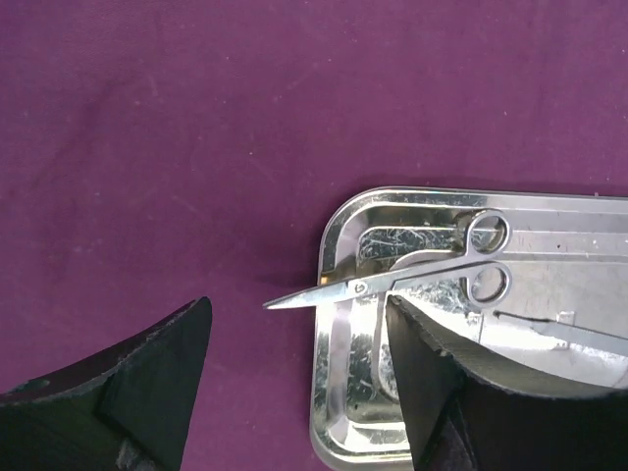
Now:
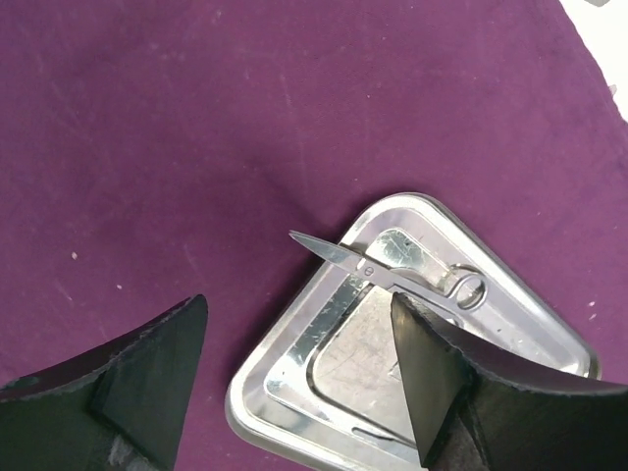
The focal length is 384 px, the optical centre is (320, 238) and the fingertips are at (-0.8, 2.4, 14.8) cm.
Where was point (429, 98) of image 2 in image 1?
[303, 111]
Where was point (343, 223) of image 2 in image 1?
[315, 260]
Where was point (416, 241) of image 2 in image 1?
[399, 227]
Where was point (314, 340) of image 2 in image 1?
[366, 362]
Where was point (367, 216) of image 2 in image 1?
[330, 242]
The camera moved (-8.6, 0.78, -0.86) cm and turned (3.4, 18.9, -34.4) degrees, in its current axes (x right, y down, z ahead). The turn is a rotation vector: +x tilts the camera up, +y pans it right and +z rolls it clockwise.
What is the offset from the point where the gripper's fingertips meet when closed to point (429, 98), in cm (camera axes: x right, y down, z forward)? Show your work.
Match in image 1: (303, 111)
Lens distortion: small
With the camera's turn undone = (303, 111) rotated by (-3.4, -18.9, 34.4) degrees = (251, 106)
Shift in x = 251 − 429 = -178 px
Pixels from centre = 251 − 320 = -69 px
Depth = (focal length × move right − pixels from centre × move ahead) / shift = (384 × (-8.6) − (-69) × (-0.86)) / (-178) = (-3302.4 − 59.34) / (-178) = -3361.74 / (-178) = 18.9 cm
Right of the camera = (x − centre x) × depth / focal length = (429 − 320) × 18.9 / 384 = 5.4 cm
Down from the camera = (y − centre y) × depth / focal length = (98 − 238) × 18.9 / 384 = -6.9 cm
From the fingertips = (right, down, depth) − fingertips = (5.4, -6.9, 18.9) − (-0.8, 2.4, 14.8) = (6.2, -9.3, 4.1) cm
Would closing now pinch that exact spot? no
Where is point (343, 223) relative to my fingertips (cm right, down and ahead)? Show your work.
Match in image 1: (315, 260)
Lens distortion: small
With the camera's turn undone = (315, 260) rotated by (-3.4, -18.9, 34.4) degrees = (171, 238)
Shift in x = 171 − 343 = -172 px
Pixels from centre = 171 − 320 = -149 px
Depth = (focal length × move right − pixels from centre × move ahead) / shift = (384 × (-8.6) − (-149) × (-0.86)) / (-172) = (-3302.4 − 128.14) / (-172) = -3430.54 / (-172) = 19.9 cm
Right of the camera = (x − centre x) × depth / focal length = (343 − 320) × 19.9 / 384 = 1.2 cm
Down from the camera = (y − centre y) × depth / focal length = (223 − 238) × 19.9 / 384 = -0.8 cm
From the fingertips = (right, down, depth) − fingertips = (1.2, -0.8, 19.9) − (-0.8, 2.4, 14.8) = (2.0, -3.2, 5.1) cm
Would closing now pinch that exact spot? no
